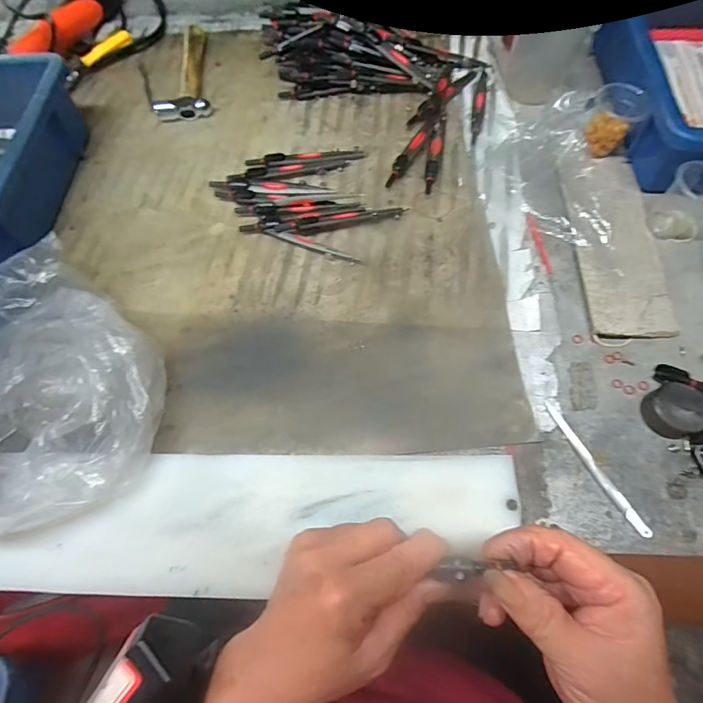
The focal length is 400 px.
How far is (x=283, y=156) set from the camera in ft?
1.434

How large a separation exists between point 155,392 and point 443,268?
272 millimetres

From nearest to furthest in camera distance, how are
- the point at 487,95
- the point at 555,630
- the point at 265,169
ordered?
the point at 555,630, the point at 265,169, the point at 487,95

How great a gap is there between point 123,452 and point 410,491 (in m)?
0.207

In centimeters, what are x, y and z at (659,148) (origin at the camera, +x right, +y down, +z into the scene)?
(28.0, -18.4, 36.5)

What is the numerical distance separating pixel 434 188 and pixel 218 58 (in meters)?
0.351

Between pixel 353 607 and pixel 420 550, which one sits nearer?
pixel 353 607

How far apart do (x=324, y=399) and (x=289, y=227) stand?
0.587 feet

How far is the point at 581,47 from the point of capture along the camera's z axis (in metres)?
0.488

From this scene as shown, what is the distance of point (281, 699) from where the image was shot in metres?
0.185

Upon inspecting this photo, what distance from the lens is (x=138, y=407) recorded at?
289 mm

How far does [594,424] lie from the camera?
0.313 m

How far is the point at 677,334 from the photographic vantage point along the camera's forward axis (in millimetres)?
331

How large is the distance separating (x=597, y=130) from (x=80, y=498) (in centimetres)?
55.5

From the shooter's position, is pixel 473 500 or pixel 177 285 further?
pixel 177 285

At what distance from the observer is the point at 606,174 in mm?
419

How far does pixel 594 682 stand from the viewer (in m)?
0.175

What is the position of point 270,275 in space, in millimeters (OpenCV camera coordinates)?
(-78, -73, 386)

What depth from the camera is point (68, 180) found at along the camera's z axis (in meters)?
0.440

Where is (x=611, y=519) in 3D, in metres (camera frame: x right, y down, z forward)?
(0.185, 0.119, 0.285)

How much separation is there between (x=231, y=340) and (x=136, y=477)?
12.9 cm

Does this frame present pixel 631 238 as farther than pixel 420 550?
Yes

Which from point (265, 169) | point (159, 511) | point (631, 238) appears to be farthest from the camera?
point (265, 169)
